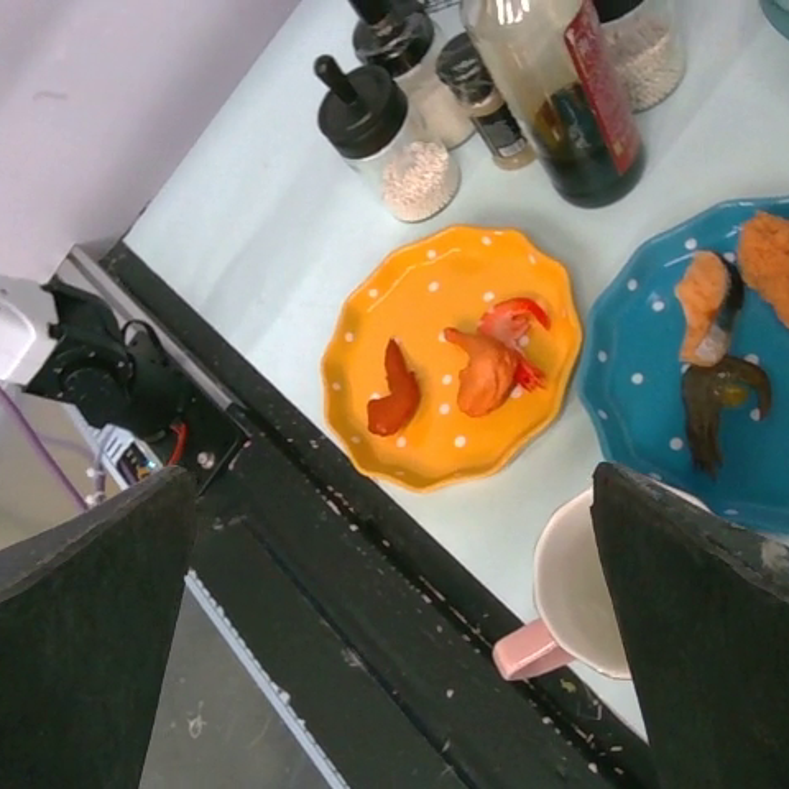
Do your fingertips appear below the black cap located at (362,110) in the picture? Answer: yep
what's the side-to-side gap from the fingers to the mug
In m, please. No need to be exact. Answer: 0.08 m to the right
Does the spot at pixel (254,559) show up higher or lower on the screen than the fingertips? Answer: lower
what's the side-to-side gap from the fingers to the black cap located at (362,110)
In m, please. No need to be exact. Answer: 0.02 m to the left
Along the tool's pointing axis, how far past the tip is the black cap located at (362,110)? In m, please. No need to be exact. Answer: 0.38 m
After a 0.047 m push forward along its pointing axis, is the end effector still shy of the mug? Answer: nope
